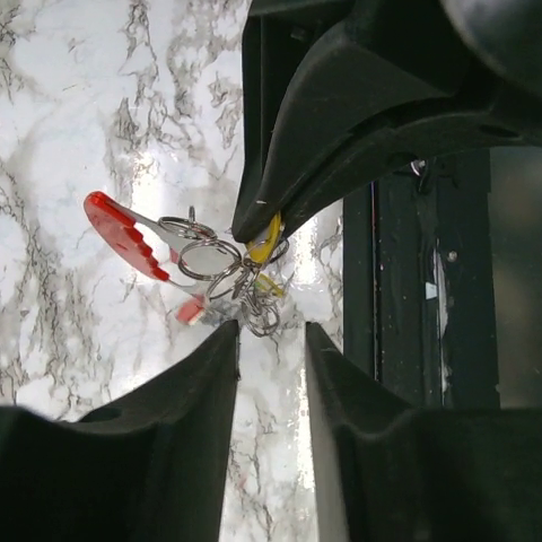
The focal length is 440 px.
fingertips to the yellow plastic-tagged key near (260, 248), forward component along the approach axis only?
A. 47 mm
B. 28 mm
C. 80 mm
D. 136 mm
B
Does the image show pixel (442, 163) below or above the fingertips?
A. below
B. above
B
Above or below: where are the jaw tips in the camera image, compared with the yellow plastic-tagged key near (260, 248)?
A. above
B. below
B
